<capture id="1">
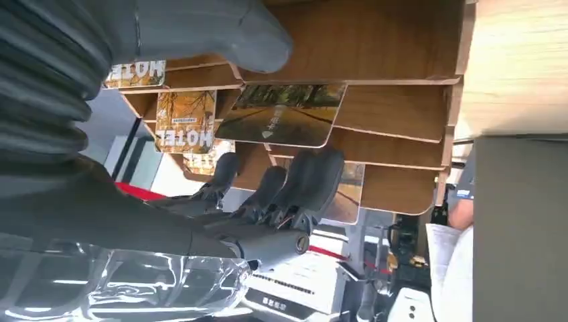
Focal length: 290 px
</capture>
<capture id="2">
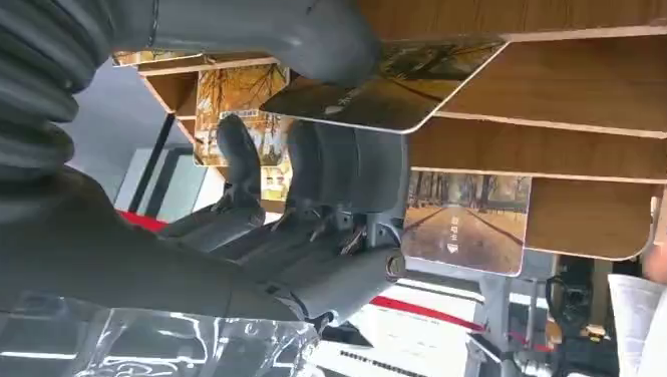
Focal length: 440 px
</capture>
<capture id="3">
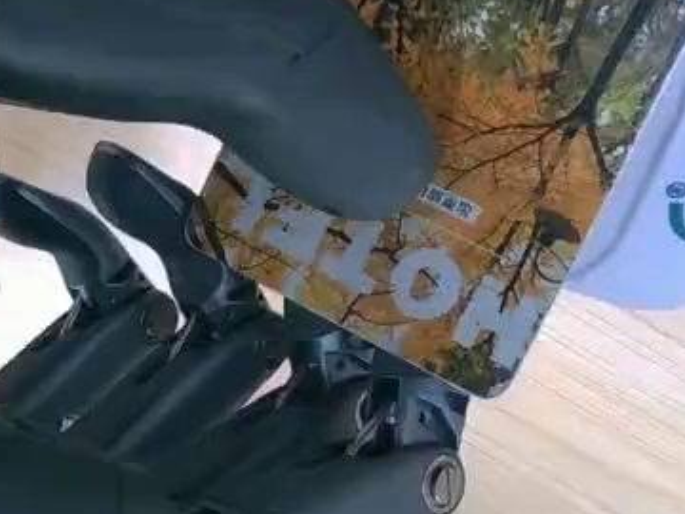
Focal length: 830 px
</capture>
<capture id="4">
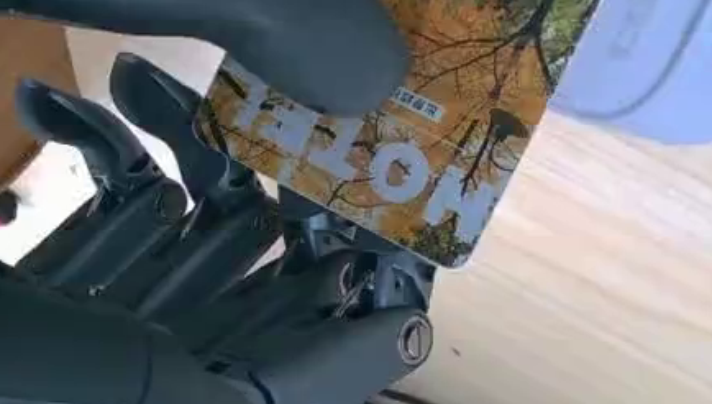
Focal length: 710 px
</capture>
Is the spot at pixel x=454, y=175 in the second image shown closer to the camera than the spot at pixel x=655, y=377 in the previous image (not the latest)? Yep
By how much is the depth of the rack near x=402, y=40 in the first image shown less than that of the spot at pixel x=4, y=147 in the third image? 16.5 cm
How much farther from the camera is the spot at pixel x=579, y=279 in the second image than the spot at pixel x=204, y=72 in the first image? 174.5 cm
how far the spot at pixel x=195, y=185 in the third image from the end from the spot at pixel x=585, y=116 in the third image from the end 376.7 cm
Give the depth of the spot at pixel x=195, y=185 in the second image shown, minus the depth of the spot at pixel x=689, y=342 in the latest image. 345.9 cm
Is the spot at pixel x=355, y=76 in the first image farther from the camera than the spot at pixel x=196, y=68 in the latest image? Nope
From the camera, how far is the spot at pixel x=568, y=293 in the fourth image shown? 24.0 cm
